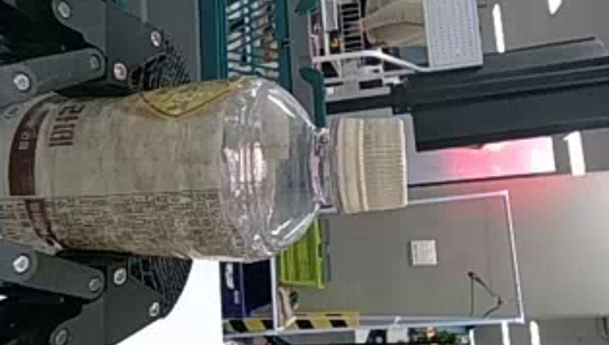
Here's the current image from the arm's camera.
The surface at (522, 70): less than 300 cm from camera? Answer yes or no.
yes

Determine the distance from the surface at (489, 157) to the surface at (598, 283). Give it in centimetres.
80.4 cm

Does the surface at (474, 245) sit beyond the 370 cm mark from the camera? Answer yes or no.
no

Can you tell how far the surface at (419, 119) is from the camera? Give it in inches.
60.3 in

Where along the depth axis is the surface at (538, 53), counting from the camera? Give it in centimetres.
147.1 cm

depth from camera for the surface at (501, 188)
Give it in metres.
2.097 m

